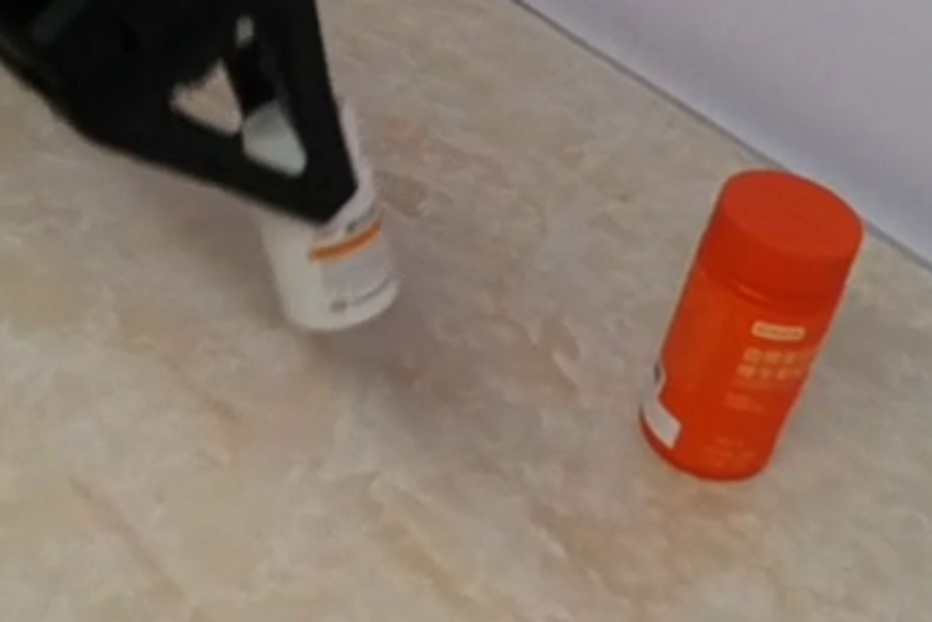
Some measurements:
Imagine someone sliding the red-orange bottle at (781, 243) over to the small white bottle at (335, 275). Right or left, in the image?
left

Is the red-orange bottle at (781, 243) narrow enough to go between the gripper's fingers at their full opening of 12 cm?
yes

